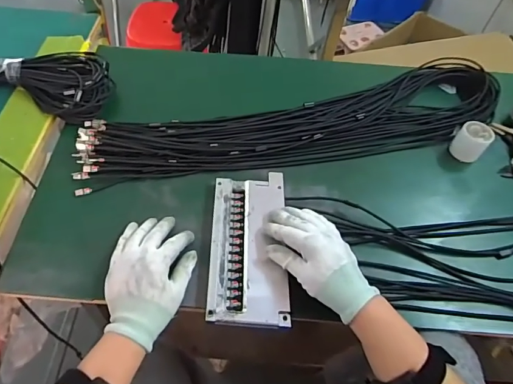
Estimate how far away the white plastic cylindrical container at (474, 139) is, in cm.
66.0
